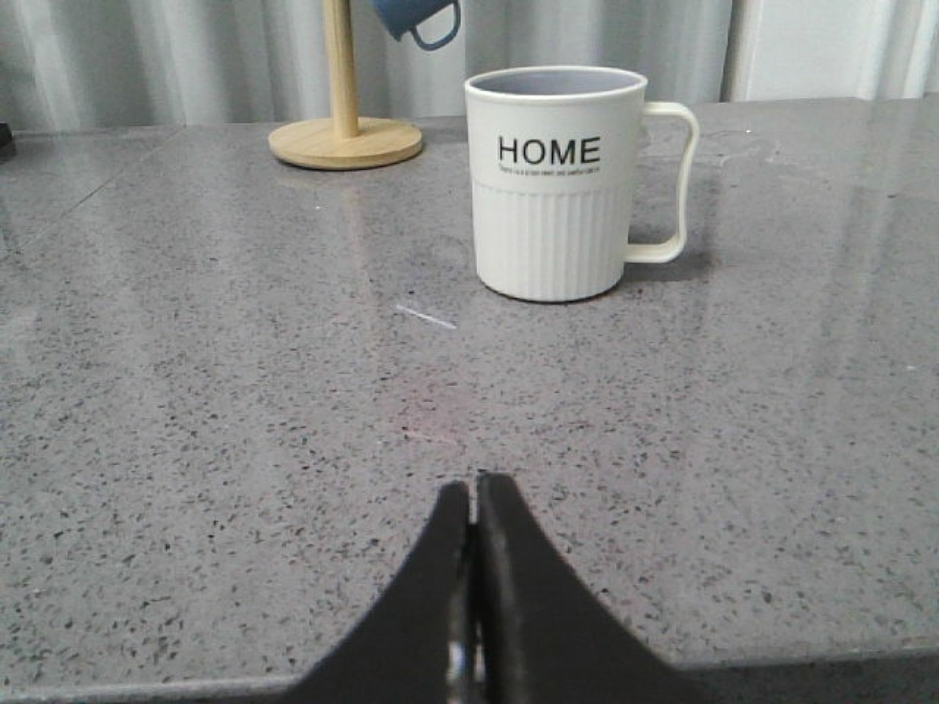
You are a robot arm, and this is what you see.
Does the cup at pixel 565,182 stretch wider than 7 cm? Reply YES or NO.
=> YES.
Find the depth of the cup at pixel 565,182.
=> It's about 0.318 m away.
